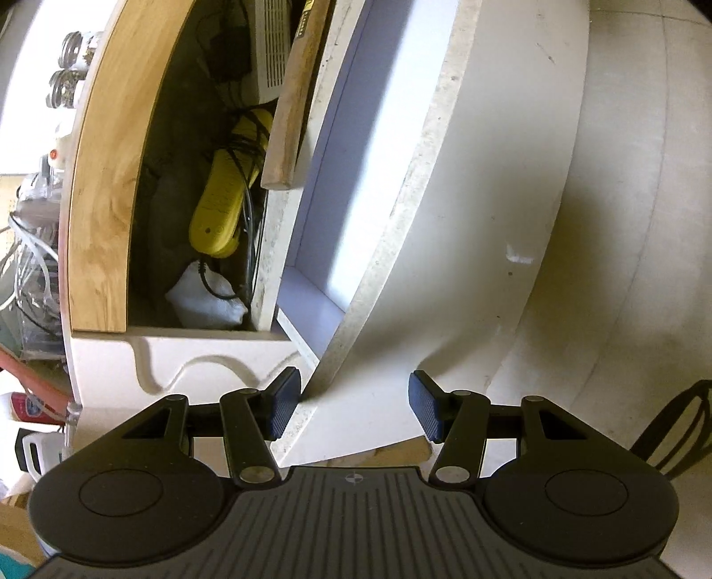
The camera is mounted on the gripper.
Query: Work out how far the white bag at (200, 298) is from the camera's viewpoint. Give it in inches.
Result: Approximately 11.0 inches
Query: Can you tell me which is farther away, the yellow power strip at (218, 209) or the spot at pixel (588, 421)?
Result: The yellow power strip at (218, 209)
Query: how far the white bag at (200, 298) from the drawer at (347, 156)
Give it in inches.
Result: Approximately 8.0 inches
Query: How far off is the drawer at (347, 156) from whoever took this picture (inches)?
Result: Approximately 12.7 inches
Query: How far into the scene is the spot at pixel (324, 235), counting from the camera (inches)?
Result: Approximately 13.9 inches
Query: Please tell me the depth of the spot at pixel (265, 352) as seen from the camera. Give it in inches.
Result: Approximately 10.6 inches
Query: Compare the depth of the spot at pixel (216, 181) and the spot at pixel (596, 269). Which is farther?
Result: The spot at pixel (216, 181)
